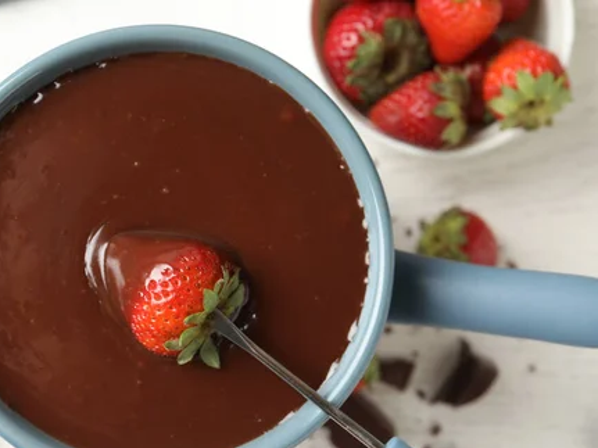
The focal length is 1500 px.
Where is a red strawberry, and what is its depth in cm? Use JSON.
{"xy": [185, 304], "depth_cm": 44.6}
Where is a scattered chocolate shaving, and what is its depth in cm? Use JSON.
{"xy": [466, 379], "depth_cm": 55.7}
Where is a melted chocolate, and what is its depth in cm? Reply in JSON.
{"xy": [154, 183], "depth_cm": 45.5}
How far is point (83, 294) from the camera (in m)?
0.456
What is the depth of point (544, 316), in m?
0.443
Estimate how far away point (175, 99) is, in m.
0.457
